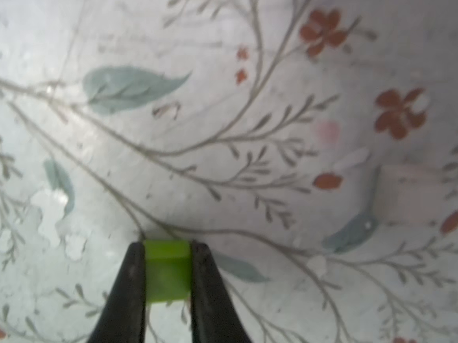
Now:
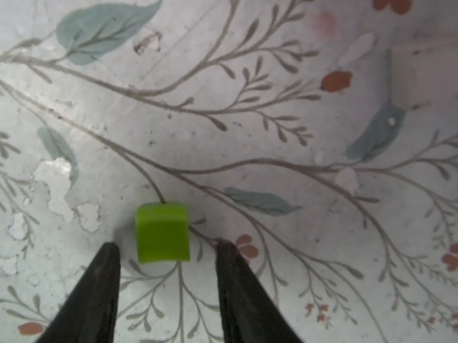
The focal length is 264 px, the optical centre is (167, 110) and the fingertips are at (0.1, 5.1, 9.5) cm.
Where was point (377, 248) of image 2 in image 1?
[331, 328]
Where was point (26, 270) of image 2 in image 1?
[2, 281]
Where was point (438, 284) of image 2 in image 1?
out of view
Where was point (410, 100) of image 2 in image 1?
[388, 217]
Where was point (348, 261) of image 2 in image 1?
[302, 333]
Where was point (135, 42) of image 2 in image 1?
[154, 107]
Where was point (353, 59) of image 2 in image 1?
[347, 166]
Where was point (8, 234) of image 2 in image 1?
out of view
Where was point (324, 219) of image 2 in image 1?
[289, 294]
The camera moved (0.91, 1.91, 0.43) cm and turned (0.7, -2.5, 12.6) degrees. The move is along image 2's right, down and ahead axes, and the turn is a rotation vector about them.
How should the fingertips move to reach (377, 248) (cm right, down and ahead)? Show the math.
Same point in image 1: (331, 328)
Lens distortion: small, but non-square pixels can throw off triangulation
Estimated depth ≈ 10.2 cm
Right of the camera ≈ 8.1 cm
Down from the camera ≈ 5.0 cm
From the fingertips = (right, down, depth) - fingertips = (8.1, 5.0, 10.2) - (0.1, 5.1, 9.5) = (8.0, -0.1, 0.7) cm
Would the fingertips close on that exact spot? no
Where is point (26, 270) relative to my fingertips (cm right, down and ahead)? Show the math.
Same point in image 1: (2, 281)
Lens distortion: small
Without the rotation = (2, 281) rotated by (-0.7, 2.5, -12.6) degrees = (57, 312)
Parallax in y = 312 - 270 = 42 px
Pixels from centre = 312 - 110 = 202 px
Depth = (focal length * move down - pixels from centre * move ahead) / parallax = (264 * 1.91 - 202 * 0.43) / 42 = (504.24 - 86.86) / 42 = 417.38 / 42 = 9.9 cm
Right of the camera ≈ -5.3 cm
Down from the camera ≈ 5.6 cm
From the fingertips = (right, down, depth) - fingertips = (-5.3, 5.6, 9.9) - (0.1, 5.1, 9.5) = (-5.4, 0.5, 0.4) cm
Would the fingertips close on that exact spot? no
